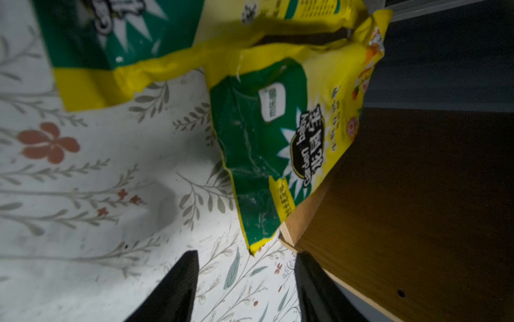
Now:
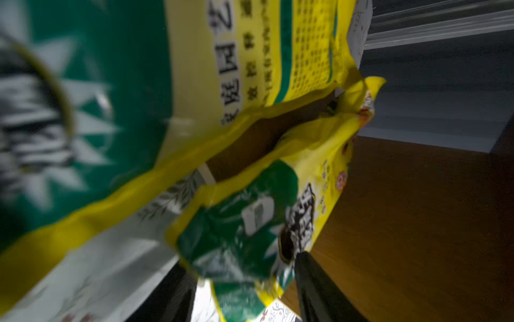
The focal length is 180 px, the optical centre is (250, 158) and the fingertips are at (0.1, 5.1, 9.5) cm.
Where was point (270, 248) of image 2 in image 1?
[282, 151]
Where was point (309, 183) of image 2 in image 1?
[318, 103]
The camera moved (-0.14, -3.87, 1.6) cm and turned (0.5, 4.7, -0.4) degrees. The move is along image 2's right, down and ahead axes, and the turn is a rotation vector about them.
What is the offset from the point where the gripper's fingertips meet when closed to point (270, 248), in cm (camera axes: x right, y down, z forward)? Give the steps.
Match in image 1: (282, 151)
Lens distortion: small
Corrected for the turn = (282, 151) rotated by (-0.5, -4.7, 0.4) degrees = (267, 153)
Parallax in y = 153 - 248 = -95 px
Pixels from centre = 153 - 158 = -5 px
Depth = (focal length · move down - pixels from centre · move ahead) / parallax = (180 · (-3.87) - (-5) · 1.6) / (-95) = (-696.6 - (-8)) / (-95) = -688.6 / (-95) = 7.2 cm
Right of the camera ≈ 0.8 cm
Down from the camera ≈ 3.4 cm
From the fingertips = (right, down, depth) - fingertips = (0.8, 3.4, 7.2) - (0.1, 5.1, 9.5) = (0.7, -1.7, -2.3) cm
Between the fingers? no
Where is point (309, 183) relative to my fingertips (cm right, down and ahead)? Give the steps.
Match in image 1: (318, 103)
Lens distortion: small
Corrected for the turn = (318, 103) rotated by (-0.5, -4.7, 0.4) degrees = (302, 107)
Parallax in y = 107 - 183 = -76 px
Pixels from centre = 107 - 158 = -51 px
Depth = (focal length · move down - pixels from centre · move ahead) / parallax = (180 · (-3.87) - (-51) · 1.6) / (-76) = (-696.6 - (-81.6)) / (-76) = -615 / (-76) = 8.1 cm
Right of the camera = (x - centre x) · depth / focal length = (309 - 250) · 8.1 / 180 = 2.7 cm
Down from the camera = (y - centre y) · depth / focal length = (183 - 158) · 8.1 / 180 = 1.1 cm
From the fingertips = (right, down, depth) - fingertips = (2.7, 1.1, 8.1) - (0.1, 5.1, 9.5) = (2.6, -4.0, -1.4) cm
Between the fingers? no
